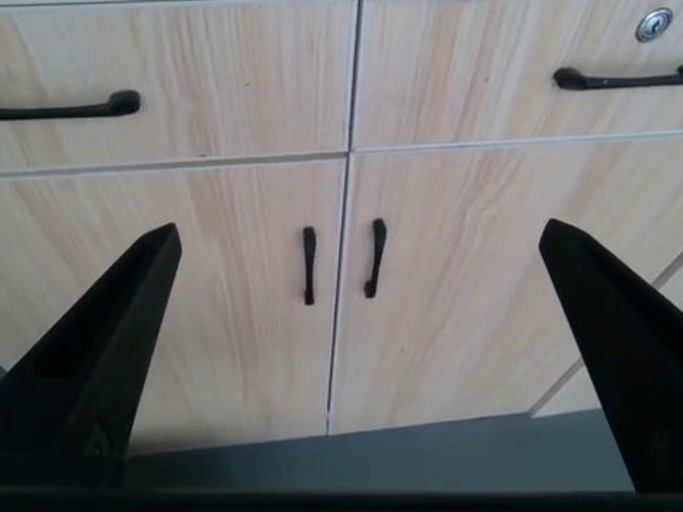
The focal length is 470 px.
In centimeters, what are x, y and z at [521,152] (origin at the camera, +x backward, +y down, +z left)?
(-45.9, -10.0, -17.4)

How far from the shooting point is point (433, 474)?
103.6cm

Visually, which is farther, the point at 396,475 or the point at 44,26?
the point at 396,475

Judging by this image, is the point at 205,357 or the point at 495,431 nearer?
the point at 205,357

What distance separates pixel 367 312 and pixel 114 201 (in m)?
0.354

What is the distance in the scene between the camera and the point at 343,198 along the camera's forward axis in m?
0.456

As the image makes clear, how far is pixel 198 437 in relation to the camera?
0.989 metres

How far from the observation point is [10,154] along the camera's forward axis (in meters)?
0.354

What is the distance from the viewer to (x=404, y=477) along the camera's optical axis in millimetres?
1033

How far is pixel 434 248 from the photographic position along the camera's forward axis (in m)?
0.551

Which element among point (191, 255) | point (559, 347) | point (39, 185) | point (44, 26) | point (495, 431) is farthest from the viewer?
point (495, 431)

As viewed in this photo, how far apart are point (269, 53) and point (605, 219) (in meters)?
0.458

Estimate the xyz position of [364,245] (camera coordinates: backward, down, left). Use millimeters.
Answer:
(-520, -11, -25)

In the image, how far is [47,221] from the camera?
418 mm

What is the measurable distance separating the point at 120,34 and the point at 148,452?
0.992 m

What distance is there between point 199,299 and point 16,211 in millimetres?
213

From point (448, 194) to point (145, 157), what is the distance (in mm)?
288

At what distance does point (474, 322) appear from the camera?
0.724 meters

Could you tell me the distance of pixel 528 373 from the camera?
3.110 ft

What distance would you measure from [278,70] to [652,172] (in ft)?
1.412

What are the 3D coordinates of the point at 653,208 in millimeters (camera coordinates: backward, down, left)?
(-579, -58, -379)

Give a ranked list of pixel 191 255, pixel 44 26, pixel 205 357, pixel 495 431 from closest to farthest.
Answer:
pixel 44 26, pixel 191 255, pixel 205 357, pixel 495 431

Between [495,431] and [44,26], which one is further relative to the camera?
[495,431]
